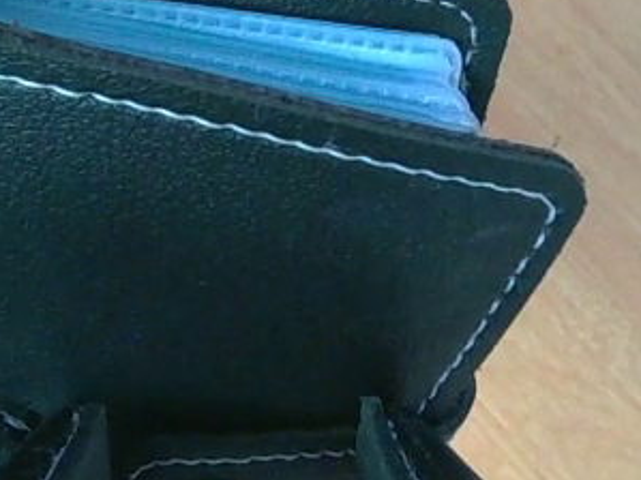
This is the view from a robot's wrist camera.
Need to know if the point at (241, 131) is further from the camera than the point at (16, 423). No.
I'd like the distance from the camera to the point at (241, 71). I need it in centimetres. Roughly 8.0 centimeters.
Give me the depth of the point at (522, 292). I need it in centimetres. Roughly 8.4 centimeters.
